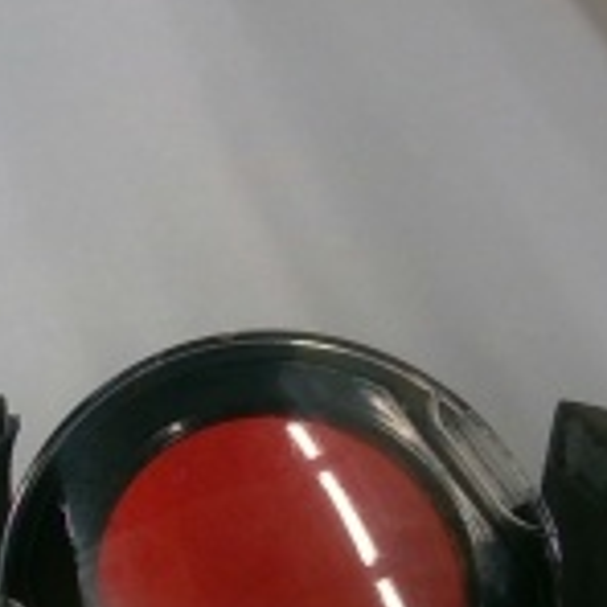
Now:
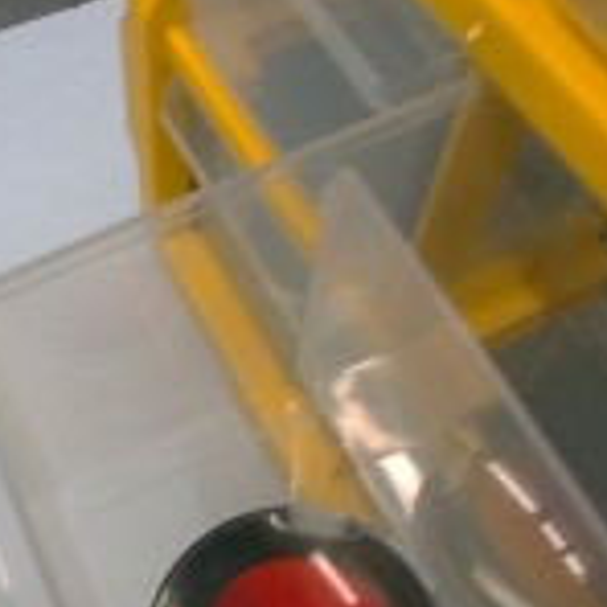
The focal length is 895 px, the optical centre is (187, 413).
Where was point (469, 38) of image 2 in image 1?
out of view
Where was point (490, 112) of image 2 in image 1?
out of view
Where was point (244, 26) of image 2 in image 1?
out of view
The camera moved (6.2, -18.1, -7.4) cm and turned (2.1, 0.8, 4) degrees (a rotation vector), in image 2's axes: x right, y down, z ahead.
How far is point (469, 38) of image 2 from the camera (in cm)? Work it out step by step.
Match in image 1: out of view, so can't triangulate
Depth ≈ 14.0 cm
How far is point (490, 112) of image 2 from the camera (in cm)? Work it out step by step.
Match in image 1: out of view, so can't triangulate
Depth ≈ 15.2 cm
